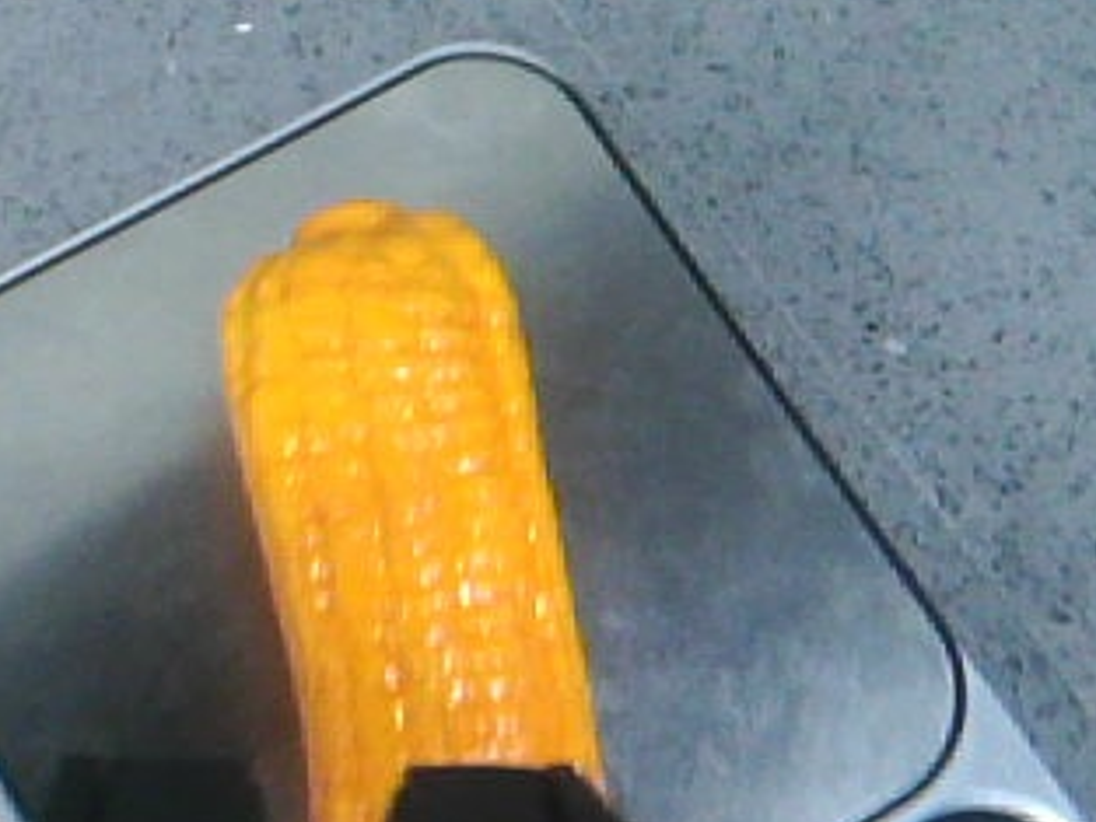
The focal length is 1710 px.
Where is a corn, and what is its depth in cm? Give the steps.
Position in the image: (372, 337)
Opposite edges: (282, 627), (564, 574)
Span in the image = √((564 - 282)² + (627 - 574)²) = 287 px
Actual span ≈ 3.9 cm
Depth = focal length × actual span / span in the image = 1710 × 3.9 / 287 = 23.2 cm
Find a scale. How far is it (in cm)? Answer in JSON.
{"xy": [15, 459], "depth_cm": 26.7}
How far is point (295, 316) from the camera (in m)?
0.235
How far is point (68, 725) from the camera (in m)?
0.257
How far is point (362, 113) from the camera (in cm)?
28.4
